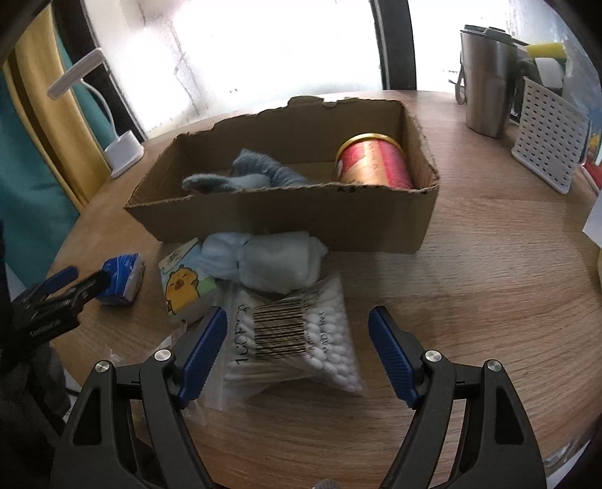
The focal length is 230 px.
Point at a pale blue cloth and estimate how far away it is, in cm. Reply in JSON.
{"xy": [271, 263], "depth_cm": 13.5}
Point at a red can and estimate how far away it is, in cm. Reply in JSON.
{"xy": [373, 162], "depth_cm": 13.7}
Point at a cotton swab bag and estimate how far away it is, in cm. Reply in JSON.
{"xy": [301, 339], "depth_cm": 10.9}
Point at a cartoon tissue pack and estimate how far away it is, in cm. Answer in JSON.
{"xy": [184, 286], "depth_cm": 15.7}
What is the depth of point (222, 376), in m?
0.112
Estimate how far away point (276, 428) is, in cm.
10.8
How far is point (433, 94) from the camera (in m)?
0.345
